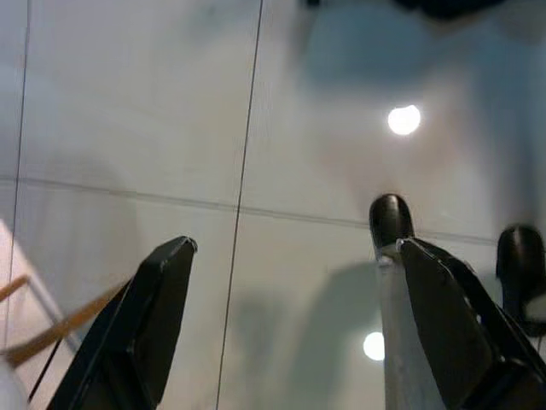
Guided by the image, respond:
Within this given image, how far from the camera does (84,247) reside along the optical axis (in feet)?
2.779

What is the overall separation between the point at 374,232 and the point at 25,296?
0.897 metres

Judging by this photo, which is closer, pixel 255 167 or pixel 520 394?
pixel 520 394

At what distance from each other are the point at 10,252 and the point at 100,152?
0.352m

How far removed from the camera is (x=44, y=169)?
0.870 m

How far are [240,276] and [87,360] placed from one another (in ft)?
2.154

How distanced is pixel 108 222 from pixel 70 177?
15.8cm

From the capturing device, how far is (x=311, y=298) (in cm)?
67.8

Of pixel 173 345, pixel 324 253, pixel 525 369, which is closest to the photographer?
pixel 525 369

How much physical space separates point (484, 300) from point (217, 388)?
0.831 metres

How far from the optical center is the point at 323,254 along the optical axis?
0.657 metres

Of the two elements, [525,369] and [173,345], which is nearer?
[525,369]

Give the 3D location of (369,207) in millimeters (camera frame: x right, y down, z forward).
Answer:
(169, 7, 636)

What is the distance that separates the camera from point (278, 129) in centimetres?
66.2

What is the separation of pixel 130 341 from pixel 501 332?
0.245 feet

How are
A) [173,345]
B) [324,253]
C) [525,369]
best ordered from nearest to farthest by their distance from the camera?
1. [525,369]
2. [173,345]
3. [324,253]

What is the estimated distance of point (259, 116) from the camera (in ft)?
2.190

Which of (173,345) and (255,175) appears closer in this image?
(173,345)

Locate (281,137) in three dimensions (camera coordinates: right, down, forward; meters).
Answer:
(0.009, -0.127, 0.662)

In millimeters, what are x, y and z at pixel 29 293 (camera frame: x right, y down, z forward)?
(-644, 232, 894)

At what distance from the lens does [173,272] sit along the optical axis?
0.300 ft

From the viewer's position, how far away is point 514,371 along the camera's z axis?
0.065 meters

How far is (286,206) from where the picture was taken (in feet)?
2.204
